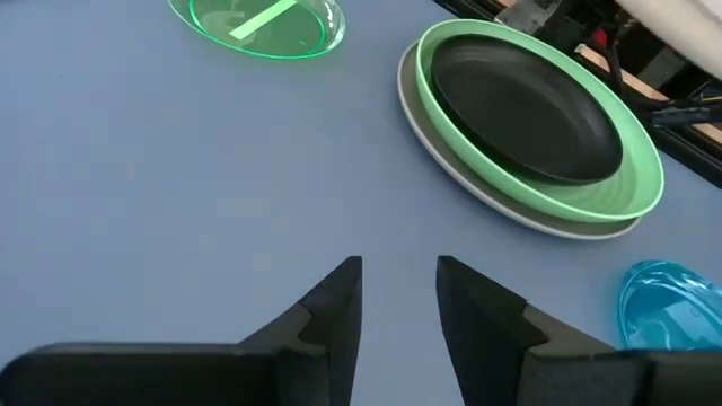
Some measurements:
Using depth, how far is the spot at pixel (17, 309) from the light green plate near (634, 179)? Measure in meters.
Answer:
~0.438 meters
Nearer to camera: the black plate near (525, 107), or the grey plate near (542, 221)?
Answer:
The grey plate
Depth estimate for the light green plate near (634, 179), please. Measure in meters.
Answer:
~0.327 meters
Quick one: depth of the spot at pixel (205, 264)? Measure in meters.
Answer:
~0.198 meters
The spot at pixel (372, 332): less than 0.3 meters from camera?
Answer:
Yes
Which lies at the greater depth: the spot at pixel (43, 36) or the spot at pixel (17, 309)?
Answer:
The spot at pixel (43, 36)
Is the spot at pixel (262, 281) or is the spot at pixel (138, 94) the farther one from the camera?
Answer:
The spot at pixel (138, 94)
